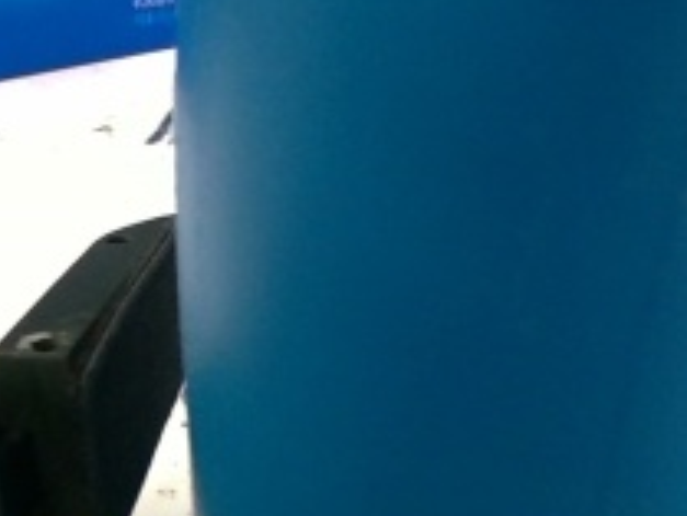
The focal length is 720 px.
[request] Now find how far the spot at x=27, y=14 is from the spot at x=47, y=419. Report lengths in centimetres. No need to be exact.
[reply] 32 centimetres
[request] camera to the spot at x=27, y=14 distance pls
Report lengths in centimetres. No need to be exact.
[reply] 34 centimetres
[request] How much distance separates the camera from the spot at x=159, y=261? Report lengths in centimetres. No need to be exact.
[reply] 9 centimetres
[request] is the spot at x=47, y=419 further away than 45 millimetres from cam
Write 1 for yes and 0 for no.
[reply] 1
